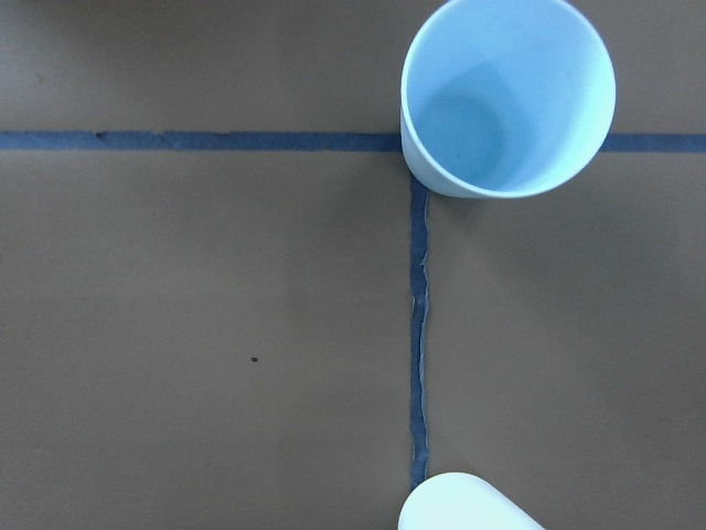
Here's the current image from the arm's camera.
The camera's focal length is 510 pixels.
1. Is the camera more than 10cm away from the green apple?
I can't tell, because I don't see any green apple.
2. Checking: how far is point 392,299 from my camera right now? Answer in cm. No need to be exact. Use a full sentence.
Point 392,299 sits 26cm from the camera.
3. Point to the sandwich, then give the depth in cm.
There isn't a sandwich in this view.
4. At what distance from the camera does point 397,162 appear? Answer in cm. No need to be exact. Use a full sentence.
From where the picture was taken, point 397,162 is about 26cm away.
